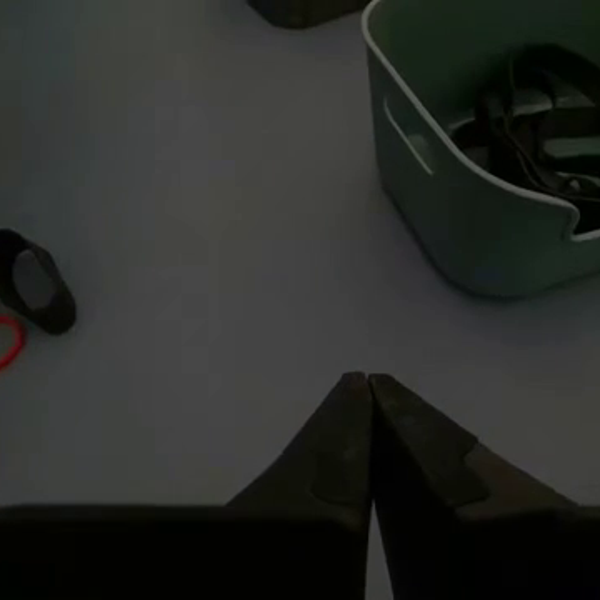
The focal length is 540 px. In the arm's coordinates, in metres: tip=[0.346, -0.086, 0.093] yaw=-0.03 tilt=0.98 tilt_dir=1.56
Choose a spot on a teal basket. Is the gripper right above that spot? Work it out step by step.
Teal basket: at (582, 150)
Where the gripper would land: (356, 522)
Gap right in the picture ≈ 0.132 m
Gap up in the picture ≈ 0.195 m
Picture right, in the arm's axes = (cos(yaw), sin(yaw)) = (cos(-0.03), sin(-0.03)) = (1.000, -0.030)
Picture up, in the arm's axes = (-sin(yaw), cos(yaw)) = (0.030, 1.000)
Move = gap right × picture right + gap up × picture up = 0.132 × (1.000, -0.030) + 0.195 × (0.030, 1.000) = (0.138, 0.191) m
New position = tip + move = (0.346, -0.086) + (0.138, 0.191) = (0.484, 0.105) m
Length of the move = √(0.138² + 0.191²) = 0.236 m
Lined up (within 0.02 m)? 0.236 ≥ 0.02, so no
